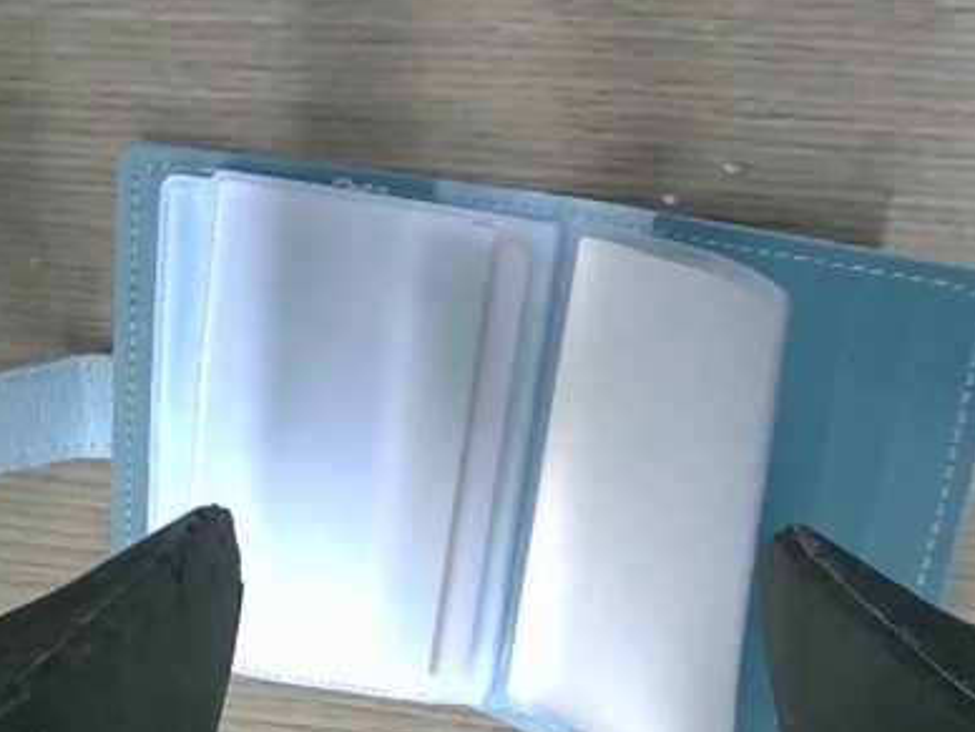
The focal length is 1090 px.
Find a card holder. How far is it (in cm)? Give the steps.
Position in the image: (508, 396)
Edge pixels: (329, 688), (495, 189)
Span in the image = √((495 − 329)² + (688 − 189)²) = 526 px
Real span ≈ 10.2 cm
Distance from the camera = focal length × real span / span in the image = 1090 × 10.2 / 526 = 21.1 cm
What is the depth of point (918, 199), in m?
0.19
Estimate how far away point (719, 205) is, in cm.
19.5
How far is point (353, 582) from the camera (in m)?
0.21
